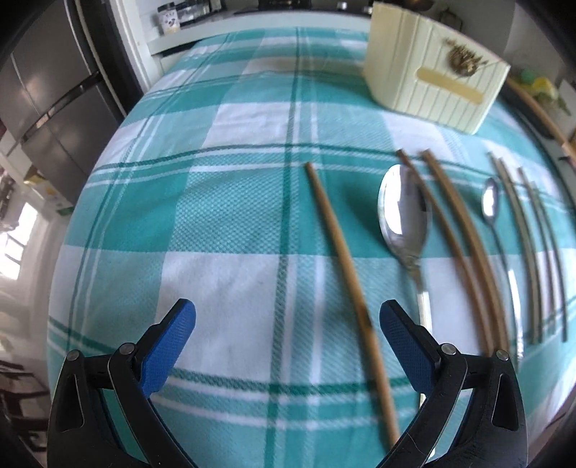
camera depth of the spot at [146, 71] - 0.41m
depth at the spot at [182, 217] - 0.15m
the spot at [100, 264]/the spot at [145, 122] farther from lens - the spot at [145, 122]
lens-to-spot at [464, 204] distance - 0.15m
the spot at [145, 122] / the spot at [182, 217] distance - 0.18m
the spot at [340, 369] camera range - 0.10m
